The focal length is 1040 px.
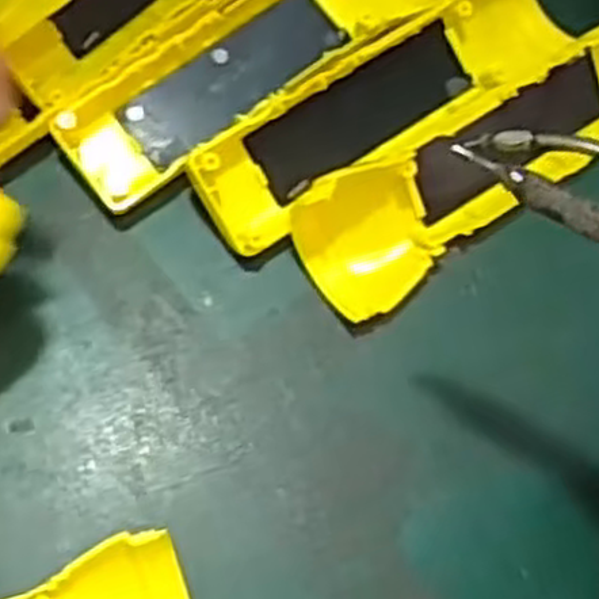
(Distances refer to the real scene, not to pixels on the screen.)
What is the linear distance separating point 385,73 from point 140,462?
170 mm

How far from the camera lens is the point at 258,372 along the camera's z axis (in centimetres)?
36.4

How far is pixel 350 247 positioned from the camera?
0.373m

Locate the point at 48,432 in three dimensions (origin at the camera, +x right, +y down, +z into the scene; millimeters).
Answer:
(-85, 45, 350)

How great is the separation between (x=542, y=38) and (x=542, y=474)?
0.168 meters

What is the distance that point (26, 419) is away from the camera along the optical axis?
0.350 m

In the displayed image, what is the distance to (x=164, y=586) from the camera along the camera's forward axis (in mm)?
331

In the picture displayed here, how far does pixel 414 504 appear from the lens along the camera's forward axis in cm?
36.0

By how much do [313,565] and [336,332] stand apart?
0.079m

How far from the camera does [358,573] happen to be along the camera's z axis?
349 millimetres

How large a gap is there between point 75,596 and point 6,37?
0.189 metres

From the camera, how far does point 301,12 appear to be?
1.321 feet

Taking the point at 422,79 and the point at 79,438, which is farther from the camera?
the point at 422,79

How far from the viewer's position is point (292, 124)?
0.377 meters

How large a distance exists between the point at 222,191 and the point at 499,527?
0.495 feet

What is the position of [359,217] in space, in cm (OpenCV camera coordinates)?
(2.1, -3.0, 37.2)

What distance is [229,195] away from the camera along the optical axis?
1.230 ft

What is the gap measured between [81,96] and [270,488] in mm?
154

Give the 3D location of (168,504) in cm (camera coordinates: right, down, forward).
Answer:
(-4.4, 6.8, 35.0)

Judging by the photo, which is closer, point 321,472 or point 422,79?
point 321,472
